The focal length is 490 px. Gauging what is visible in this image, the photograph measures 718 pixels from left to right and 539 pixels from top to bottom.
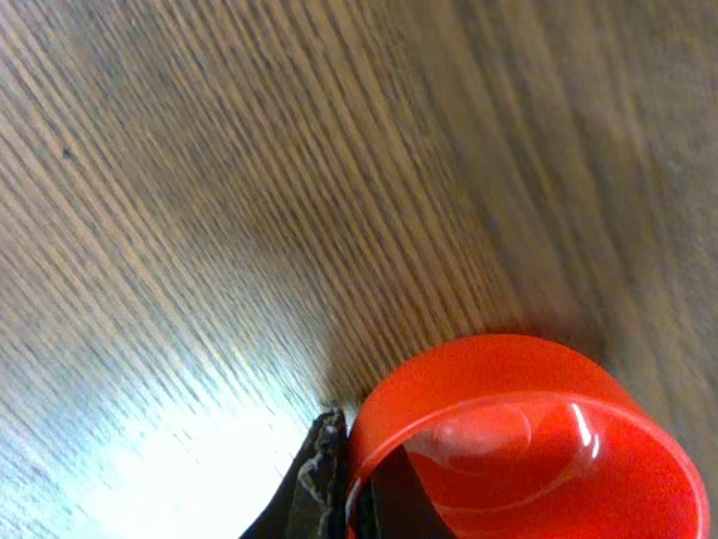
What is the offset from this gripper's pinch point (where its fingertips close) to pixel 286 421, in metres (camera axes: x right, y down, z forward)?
(-0.015, -0.002, 0.006)

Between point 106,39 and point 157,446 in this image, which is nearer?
point 106,39

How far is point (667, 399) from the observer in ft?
0.362

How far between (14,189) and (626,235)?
0.110m

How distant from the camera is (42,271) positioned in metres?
0.086

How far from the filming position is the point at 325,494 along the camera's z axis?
0.064 meters

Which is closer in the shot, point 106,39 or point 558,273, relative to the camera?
point 106,39

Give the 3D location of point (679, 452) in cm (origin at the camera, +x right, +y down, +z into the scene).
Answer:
(5.3, 3.0, 7.9)

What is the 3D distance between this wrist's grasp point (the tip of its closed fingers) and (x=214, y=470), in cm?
3.4

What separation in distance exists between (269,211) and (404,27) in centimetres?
3.7

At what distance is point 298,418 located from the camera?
10.2cm

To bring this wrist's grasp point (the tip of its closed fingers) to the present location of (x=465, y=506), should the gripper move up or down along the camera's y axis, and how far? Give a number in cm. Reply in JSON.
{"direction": "down", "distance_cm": 1.9}

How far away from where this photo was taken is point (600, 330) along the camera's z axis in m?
0.101

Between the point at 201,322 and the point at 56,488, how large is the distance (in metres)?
0.052

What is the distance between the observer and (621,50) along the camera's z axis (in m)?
0.081

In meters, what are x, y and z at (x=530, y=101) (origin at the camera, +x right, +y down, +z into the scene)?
(0.029, -0.029, 0.083)

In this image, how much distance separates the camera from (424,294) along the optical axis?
0.094 metres

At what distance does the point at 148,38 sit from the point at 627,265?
9.5 centimetres

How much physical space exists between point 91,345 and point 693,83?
12.0 centimetres

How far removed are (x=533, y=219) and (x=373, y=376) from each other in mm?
44

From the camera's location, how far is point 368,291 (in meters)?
0.092

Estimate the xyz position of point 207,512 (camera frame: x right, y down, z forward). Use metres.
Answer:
(-0.034, 0.055, 0.109)

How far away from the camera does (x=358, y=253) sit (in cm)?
9.0

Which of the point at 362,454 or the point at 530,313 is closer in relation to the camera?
the point at 362,454

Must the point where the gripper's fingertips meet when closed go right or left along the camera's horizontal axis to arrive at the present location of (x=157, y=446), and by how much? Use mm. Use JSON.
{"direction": "left", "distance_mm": 42}
